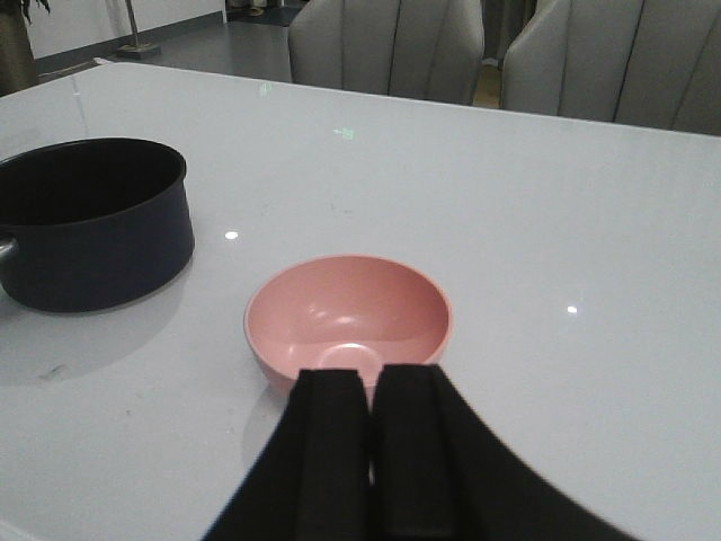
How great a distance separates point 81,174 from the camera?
54.1 centimetres

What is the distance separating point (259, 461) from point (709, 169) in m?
0.769

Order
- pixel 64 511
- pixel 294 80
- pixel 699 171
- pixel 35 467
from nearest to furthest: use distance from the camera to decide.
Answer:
pixel 64 511 → pixel 35 467 → pixel 699 171 → pixel 294 80

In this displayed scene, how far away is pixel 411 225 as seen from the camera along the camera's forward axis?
1.881 ft

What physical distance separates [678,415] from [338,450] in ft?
1.178

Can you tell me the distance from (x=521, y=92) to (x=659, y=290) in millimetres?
781

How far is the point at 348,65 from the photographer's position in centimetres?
139.9

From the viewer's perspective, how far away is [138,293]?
45.8 cm

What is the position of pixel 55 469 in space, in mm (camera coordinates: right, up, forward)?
(-177, -125, 330)

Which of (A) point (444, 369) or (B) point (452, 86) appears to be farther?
(B) point (452, 86)

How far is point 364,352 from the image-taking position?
0.402m

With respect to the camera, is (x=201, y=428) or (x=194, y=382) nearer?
(x=201, y=428)

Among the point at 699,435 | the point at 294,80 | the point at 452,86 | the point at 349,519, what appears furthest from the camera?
the point at 294,80

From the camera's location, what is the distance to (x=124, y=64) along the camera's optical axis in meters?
1.089

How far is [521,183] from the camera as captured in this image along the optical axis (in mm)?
659

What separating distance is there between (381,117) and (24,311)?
1.847 ft

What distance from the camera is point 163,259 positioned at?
0.466 m

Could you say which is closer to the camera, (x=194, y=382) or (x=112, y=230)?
(x=194, y=382)

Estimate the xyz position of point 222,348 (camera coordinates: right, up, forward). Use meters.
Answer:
(-0.101, -0.068, 0.417)

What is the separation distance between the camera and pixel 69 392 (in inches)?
14.99

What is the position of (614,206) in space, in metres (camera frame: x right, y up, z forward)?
(0.282, 0.056, 0.611)

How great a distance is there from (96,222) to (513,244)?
370mm

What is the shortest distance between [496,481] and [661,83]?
49.76 inches
